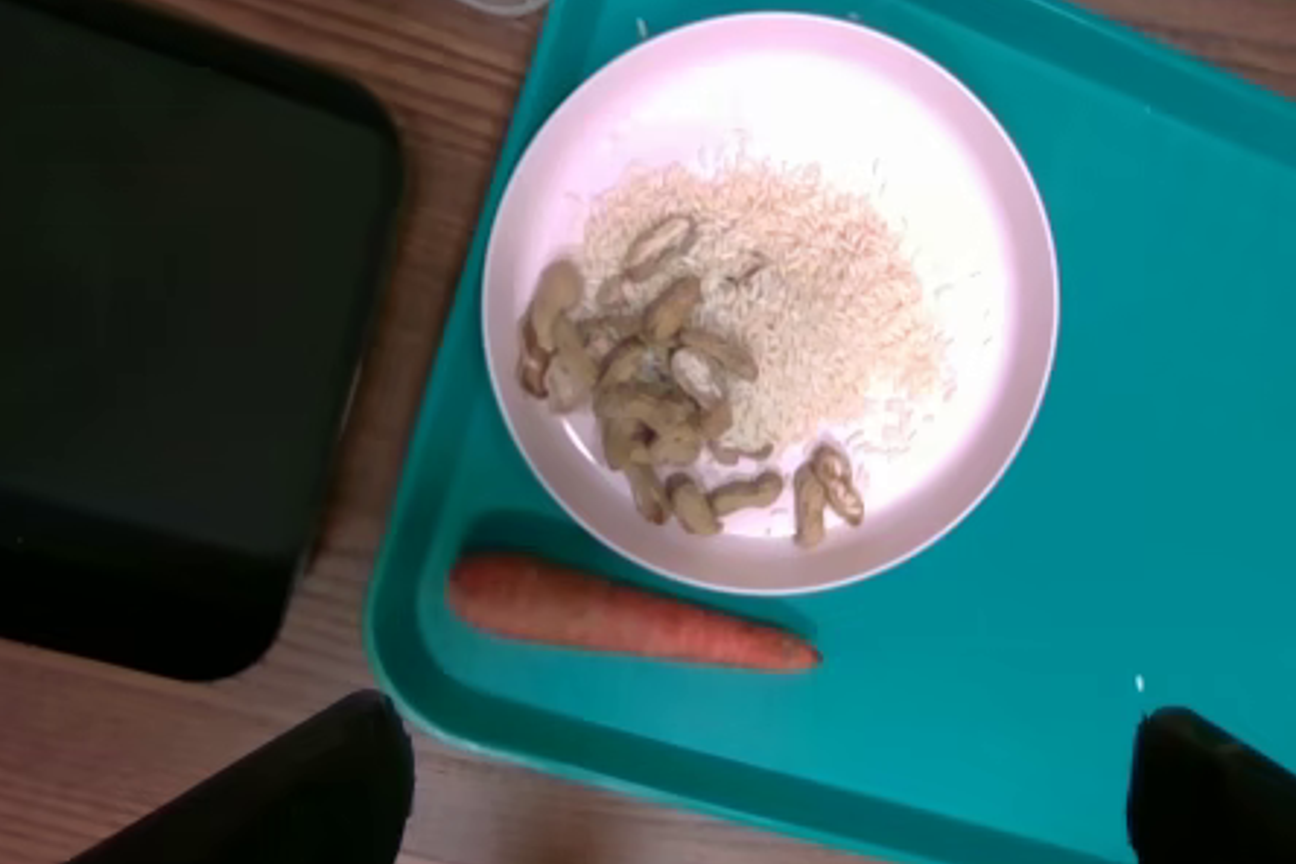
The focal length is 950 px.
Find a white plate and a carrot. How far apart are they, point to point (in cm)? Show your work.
White plate: at (792, 89), depth ≈ 30.6 cm
Carrot: at (521, 596), depth ≈ 30.4 cm
Difference across the image ≈ 18.5 cm
Depth difference = 30.6 − 30.4 = 0.2 cm
Straight-line distance = √(difference across the image² + depth difference²) = √(18.5² + 0.2²) = 18.5 cm
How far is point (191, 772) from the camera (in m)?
0.328
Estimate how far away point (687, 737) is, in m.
0.346
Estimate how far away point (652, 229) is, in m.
0.306
